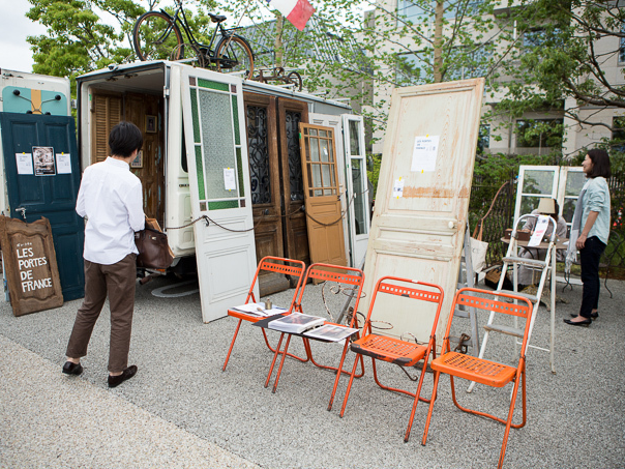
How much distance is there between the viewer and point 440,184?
383cm

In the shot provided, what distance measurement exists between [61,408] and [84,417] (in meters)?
0.24

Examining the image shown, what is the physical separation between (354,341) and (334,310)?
229 cm

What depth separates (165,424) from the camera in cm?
286

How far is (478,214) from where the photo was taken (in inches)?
362

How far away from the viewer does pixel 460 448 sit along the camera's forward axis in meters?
2.69

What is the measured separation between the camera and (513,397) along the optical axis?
2.55 m

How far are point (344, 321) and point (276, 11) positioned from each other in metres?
9.09

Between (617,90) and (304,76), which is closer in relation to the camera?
(617,90)

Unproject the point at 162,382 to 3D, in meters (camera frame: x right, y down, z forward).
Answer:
(-1.15, 1.14, 3.44)

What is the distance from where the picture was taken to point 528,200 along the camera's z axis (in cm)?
683

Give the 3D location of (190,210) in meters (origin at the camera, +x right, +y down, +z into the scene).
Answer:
(-1.38, -0.27, 5.08)

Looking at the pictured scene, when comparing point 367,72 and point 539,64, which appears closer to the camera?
point 539,64

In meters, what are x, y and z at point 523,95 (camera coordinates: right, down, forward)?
(4.27, -2.81, 9.35)

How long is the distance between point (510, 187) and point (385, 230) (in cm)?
455

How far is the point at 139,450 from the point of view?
2.58 metres

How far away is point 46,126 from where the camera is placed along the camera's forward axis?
5207mm

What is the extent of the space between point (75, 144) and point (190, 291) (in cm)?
236

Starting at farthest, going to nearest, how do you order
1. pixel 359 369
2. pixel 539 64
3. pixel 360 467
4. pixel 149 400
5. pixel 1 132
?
pixel 539 64, pixel 1 132, pixel 359 369, pixel 149 400, pixel 360 467

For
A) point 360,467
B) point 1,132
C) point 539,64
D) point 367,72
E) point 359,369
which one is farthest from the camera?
point 367,72

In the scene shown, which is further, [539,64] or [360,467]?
[539,64]

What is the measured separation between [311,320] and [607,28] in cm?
867

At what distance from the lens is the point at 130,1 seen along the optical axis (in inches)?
480
